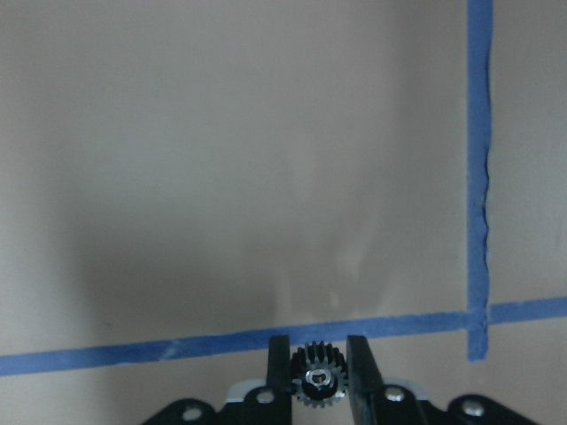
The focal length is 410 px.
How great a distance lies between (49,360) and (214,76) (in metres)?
0.144

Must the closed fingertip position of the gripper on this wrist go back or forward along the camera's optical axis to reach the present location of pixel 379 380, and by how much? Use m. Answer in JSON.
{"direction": "back", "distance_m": 0.042}

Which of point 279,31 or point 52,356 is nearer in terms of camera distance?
point 279,31

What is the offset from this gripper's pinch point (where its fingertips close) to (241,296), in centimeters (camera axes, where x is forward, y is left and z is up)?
(1.9, 3.2, 2.2)

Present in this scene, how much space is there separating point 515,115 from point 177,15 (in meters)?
0.139

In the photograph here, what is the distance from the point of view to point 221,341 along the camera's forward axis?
0.602 feet

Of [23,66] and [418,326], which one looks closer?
[23,66]

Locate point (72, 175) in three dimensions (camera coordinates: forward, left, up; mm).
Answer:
(166, 86, 16)

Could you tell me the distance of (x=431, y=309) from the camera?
0.602 ft

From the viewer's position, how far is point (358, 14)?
0.156 metres

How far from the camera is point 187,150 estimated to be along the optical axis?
0.165m

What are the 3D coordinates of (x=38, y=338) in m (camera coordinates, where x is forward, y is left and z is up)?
(0.181, 0.109, -0.055)

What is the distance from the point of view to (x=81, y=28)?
0.505 ft

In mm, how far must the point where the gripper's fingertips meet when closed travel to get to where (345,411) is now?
51

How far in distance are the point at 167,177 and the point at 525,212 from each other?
0.497 ft

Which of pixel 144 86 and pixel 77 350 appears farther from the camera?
pixel 77 350

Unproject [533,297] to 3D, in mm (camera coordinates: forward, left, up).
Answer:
(184, -111, -37)

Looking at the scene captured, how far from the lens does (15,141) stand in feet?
0.532

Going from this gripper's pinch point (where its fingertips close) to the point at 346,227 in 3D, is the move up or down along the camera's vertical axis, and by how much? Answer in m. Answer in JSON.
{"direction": "up", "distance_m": 0.052}

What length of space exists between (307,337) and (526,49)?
0.489 feet

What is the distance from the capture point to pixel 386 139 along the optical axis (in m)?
0.167

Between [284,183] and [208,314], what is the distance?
67 millimetres

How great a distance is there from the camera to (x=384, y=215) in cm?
17.4

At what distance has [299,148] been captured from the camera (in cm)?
16.6

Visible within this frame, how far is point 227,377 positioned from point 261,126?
0.373 feet
